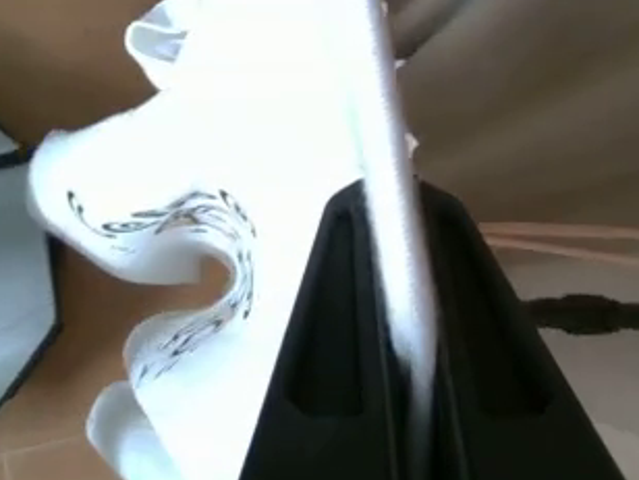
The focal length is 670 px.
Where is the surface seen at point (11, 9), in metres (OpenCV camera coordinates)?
(-0.511, -0.384, 1.120)

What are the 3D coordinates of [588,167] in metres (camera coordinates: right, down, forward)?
(0.333, -0.091, 0.817)

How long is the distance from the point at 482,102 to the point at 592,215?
0.874 ft

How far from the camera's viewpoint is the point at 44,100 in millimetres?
1131

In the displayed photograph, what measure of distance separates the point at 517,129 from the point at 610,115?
0.178m

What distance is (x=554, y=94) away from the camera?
847mm

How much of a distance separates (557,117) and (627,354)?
0.309 meters

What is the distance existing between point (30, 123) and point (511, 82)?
2.545ft

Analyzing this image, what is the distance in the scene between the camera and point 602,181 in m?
0.796

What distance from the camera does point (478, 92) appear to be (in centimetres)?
100.7

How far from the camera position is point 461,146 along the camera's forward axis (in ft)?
3.572

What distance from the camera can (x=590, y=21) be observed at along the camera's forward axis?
760 millimetres

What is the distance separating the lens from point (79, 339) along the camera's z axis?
3.842 feet

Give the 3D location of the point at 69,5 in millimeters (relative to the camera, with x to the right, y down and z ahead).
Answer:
(-425, -401, 1146)

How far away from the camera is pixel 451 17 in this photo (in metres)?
1.029

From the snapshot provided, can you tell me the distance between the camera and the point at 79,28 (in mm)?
1149
